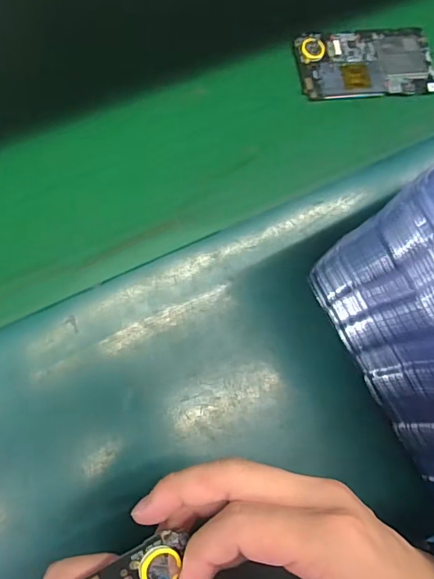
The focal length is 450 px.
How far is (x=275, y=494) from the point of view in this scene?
201mm

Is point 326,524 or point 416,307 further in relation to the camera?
point 416,307

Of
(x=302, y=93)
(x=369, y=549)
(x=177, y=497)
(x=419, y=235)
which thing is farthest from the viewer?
(x=302, y=93)

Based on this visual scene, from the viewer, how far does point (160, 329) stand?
0.320 m

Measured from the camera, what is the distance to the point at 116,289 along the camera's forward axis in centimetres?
31.4

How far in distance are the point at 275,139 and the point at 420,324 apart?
8.03 inches

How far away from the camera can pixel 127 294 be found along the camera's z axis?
316 mm

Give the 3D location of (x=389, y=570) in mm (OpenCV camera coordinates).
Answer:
(72, 118, 183)

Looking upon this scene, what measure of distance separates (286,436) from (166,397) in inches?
3.63

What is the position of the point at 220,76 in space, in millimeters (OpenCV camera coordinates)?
(0, -178, 412)

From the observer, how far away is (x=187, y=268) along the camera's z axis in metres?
0.333

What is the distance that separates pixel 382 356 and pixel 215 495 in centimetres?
16.3

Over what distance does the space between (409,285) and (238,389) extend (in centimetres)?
13.3

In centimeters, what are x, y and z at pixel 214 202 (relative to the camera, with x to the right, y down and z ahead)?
(-0.4, -6.5, 36.1)

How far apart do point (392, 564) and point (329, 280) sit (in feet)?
0.629

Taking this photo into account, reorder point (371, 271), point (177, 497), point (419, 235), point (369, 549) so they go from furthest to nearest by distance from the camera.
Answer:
point (371, 271) → point (419, 235) → point (177, 497) → point (369, 549)

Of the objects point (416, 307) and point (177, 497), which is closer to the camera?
point (177, 497)

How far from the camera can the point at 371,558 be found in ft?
0.588

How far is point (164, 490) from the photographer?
0.679ft

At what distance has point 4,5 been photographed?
1.400 feet

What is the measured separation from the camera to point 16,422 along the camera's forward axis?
0.281 meters

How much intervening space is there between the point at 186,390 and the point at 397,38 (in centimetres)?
37.4

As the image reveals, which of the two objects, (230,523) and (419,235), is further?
(419,235)
